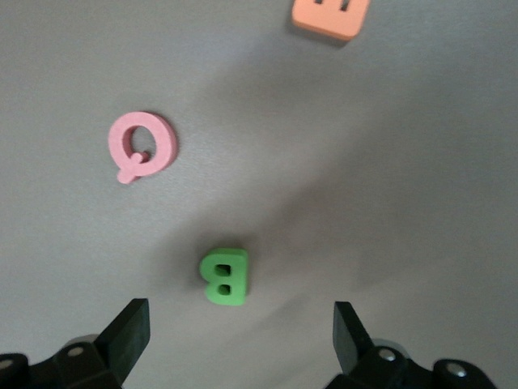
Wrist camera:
Q: Poking the pink letter seen at column 133, row 164 so it drifts toward the green letter seen at column 223, row 267: right or left side, as the camera sees it?
A: left
Q: A bar sliding in from the left side of the image would reach which one last, the pink letter seen at column 133, row 164 or the green letter seen at column 223, row 267?
A: the green letter
Q: Reading the photo row by row from the top, which of the pink letter seen at column 133, row 164 or the green letter seen at column 223, row 267 would you reach first?
A: the pink letter
